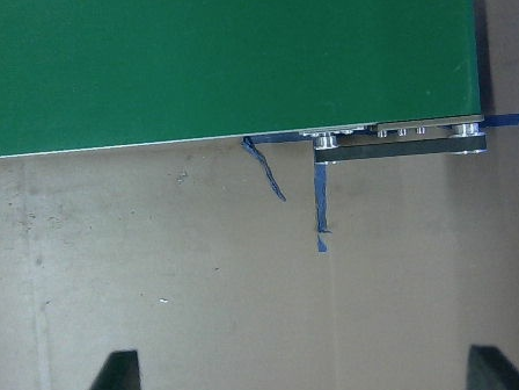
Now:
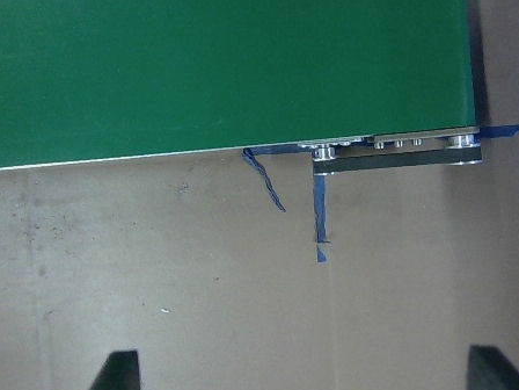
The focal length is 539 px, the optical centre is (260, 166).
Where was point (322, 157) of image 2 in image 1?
[324, 145]
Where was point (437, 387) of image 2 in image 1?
[438, 377]
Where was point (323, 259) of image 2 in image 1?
[324, 249]
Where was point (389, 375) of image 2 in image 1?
[390, 366]
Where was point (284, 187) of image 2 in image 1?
[284, 176]
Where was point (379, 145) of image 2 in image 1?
[382, 134]
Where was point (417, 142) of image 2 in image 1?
[421, 130]
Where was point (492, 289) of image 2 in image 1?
[495, 280]
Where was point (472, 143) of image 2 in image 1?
[476, 131]
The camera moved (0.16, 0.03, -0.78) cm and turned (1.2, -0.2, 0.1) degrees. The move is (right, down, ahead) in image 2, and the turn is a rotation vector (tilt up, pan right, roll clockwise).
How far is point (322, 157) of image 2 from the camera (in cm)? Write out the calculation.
Same point in image 1: (324, 145)
Lens distortion: small
Corrected for the turn = (324, 145) rotated by (-1.2, 0.2, -0.1) degrees = (326, 156)
Shift in x = 326 - 322 = 4 px, too small to triangulate
Depth by eye ~ 41.9 cm
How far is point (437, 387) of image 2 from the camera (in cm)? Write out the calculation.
Same point in image 1: (438, 377)
Lens distortion: small
Corrected for the turn = (438, 377) rotated by (-1.2, 0.2, -0.1) degrees = (442, 390)
Shift in x = 442 - 437 = 5 px, too small to triangulate
Depth by eye ~ 47.6 cm
